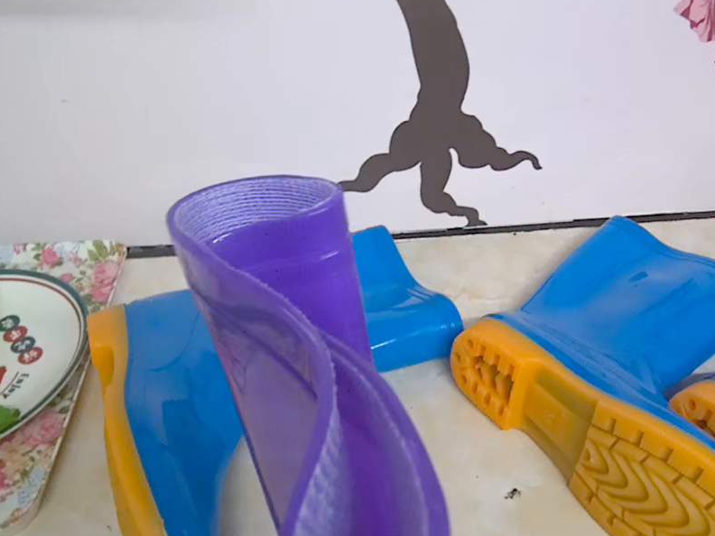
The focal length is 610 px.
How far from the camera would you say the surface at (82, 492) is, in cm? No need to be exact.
~42 cm.

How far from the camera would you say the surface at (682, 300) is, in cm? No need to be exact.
~51 cm.

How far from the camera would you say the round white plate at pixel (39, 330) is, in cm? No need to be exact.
~53 cm.

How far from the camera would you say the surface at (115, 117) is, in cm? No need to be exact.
~59 cm.

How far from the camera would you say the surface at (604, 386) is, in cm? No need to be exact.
~39 cm.

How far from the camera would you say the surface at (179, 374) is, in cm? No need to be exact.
~41 cm.

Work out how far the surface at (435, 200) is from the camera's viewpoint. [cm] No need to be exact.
~68 cm.

